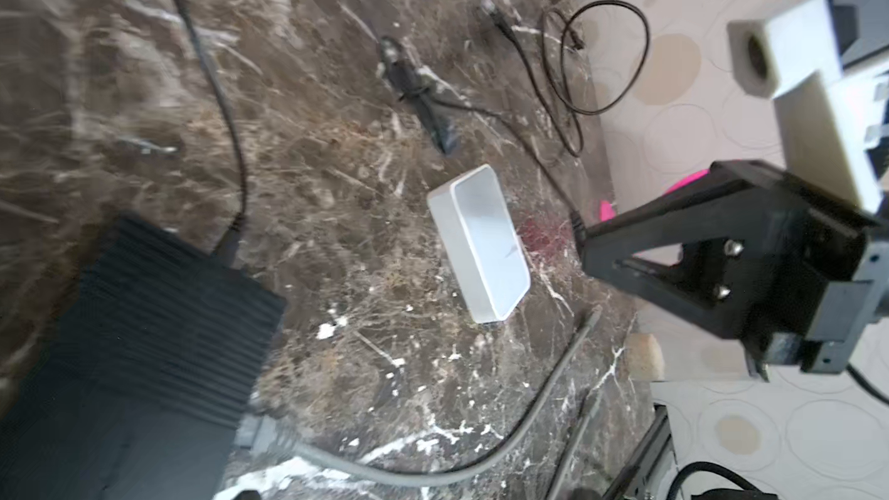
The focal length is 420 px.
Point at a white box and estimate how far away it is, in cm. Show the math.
Location: (468, 209)
Edges: (457, 177), (509, 314)
Size in the image = sqrt((509 - 457)**2 + (314 - 177)**2) = 147 px
Real size ~ 10.4 cm
Depth = focal length * real size / size in the image = 420 * 10.4 / 147 = 29.7 cm
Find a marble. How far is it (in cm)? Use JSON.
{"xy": [17, 110], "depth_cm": 14.2}
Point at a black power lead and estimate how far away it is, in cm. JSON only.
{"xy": [230, 241], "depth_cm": 17.3}
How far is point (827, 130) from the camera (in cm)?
17.0
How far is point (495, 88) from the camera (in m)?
0.421
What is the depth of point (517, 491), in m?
0.334
